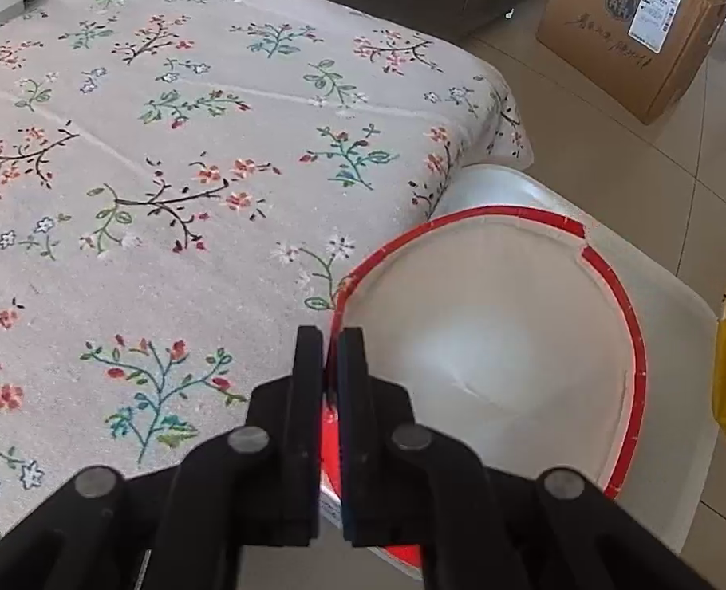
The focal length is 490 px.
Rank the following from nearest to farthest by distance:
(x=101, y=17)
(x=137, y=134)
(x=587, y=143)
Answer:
(x=137, y=134)
(x=101, y=17)
(x=587, y=143)

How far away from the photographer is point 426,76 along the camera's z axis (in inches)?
9.62

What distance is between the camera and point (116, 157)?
18.6 centimetres

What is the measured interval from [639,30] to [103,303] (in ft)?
3.094

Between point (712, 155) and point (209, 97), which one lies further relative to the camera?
point (712, 155)

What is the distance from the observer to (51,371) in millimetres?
136

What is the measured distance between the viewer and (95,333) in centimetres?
14.6

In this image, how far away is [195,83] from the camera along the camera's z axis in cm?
21.8

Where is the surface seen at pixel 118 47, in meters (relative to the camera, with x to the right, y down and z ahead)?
(-0.139, -0.137, 0.228)

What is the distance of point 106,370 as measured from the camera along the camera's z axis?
140mm

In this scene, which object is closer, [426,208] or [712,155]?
[426,208]

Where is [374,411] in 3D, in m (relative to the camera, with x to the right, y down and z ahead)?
(0.002, 0.023, 0.095)

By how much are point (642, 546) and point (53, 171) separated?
0.754ft

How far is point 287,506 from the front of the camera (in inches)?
2.91

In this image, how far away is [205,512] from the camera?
2.54 inches

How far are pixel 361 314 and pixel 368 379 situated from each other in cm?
3.7

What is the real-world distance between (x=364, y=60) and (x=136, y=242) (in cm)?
16.0

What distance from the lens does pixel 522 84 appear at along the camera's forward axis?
816mm

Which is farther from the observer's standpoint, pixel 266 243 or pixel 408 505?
pixel 266 243

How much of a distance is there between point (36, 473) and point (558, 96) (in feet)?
3.142

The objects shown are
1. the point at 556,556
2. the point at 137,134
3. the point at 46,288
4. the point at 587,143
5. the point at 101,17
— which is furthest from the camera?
the point at 587,143

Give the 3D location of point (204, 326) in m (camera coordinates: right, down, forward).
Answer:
(-0.051, 0.011, 0.154)

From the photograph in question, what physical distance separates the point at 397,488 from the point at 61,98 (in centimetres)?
23.8
